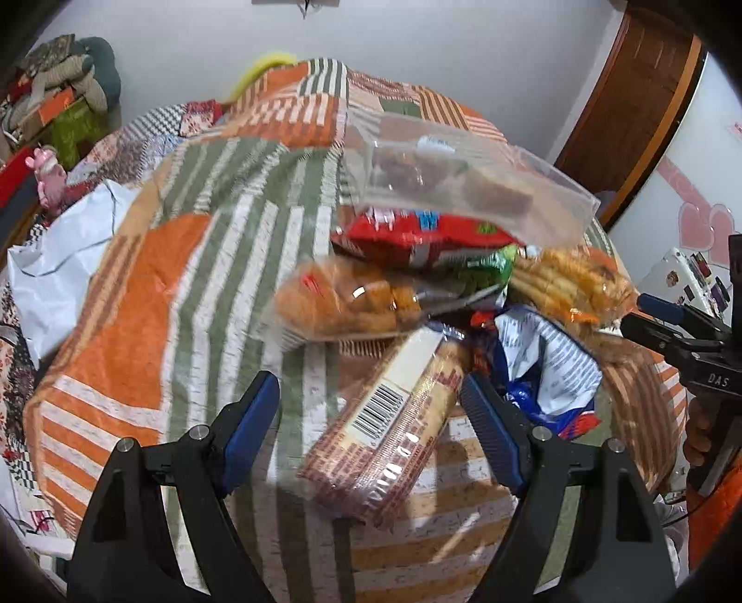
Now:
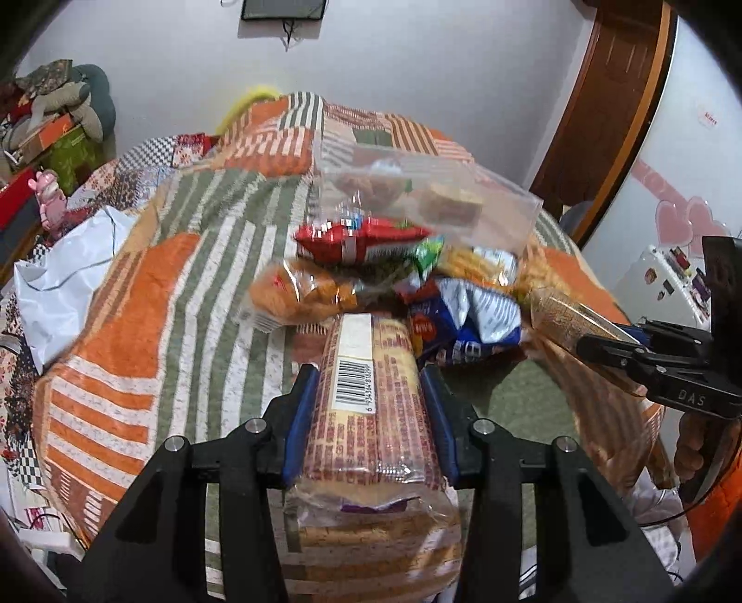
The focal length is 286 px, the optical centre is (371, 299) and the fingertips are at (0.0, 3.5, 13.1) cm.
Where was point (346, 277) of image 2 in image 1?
[405, 278]
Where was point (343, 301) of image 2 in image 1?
[401, 307]
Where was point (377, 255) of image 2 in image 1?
[451, 261]
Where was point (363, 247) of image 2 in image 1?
[437, 252]
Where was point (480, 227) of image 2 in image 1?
[528, 221]
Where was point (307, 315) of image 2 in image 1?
[351, 328]
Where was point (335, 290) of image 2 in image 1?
[390, 294]
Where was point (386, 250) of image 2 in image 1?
[463, 256]
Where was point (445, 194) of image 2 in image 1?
[496, 181]
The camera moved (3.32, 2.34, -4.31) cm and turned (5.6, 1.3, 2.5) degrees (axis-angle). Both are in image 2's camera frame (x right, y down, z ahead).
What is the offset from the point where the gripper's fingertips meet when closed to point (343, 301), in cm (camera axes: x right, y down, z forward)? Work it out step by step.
Match in image 1: (401, 307)
Lens distortion: small
With the camera's turn undone = (401, 307) rotated by (-5.6, -1.3, -2.5) degrees = (396, 334)
Parallax in x = 396 - 343 = 53 px
Pixels from centre = 396 - 371 = 25 px
Depth = (focal length * move right - pixels from centre * move ahead) / parallax = (286 * 3.32 - 25 * (-4.31)) / 53 = (949.52 - (-107.75)) / 53 = 1057.27 / 53 = 19.9 cm
Right of the camera = (x - centre x) * depth / focal length = (343 - 371) * 19.9 / 286 = -1.9 cm
Down from the camera = (y - centre y) * depth / focal length = (301 - 299) * 19.9 / 286 = 0.1 cm
Offset = (right, down, depth) - fingertips = (-1.9, 0.1, 19.9) - (0.0, 3.5, 13.1) = (-1.9, -3.4, 6.8) cm
Is that point where the fingertips would close? no
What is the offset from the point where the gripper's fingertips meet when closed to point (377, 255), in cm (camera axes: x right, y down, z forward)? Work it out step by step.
Match in image 1: (451, 261)
Lens distortion: small
With the camera's turn undone = (451, 261) rotated by (-5.6, -1.3, -2.5) degrees = (442, 286)
Parallax in x = 442 - 377 = 65 px
Pixels from centre = 442 - 371 = 71 px
Depth = (focal length * move right - pixels from centre * move ahead) / parallax = (286 * 3.32 - 71 * (-4.31)) / 65 = (949.52 - (-306.01)) / 65 = 1255.53 / 65 = 19.3 cm
Right of the camera = (x - centre x) * depth / focal length = (377 - 371) * 19.3 / 286 = 0.4 cm
Down from the camera = (y - centre y) * depth / focal length = (255 - 299) * 19.3 / 286 = -3.0 cm
Offset = (right, down, depth) - fingertips = (0.4, -3.0, 19.3) - (0.0, 3.5, 13.1) = (0.4, -6.5, 6.2) cm
Is that point where the fingertips would close? no
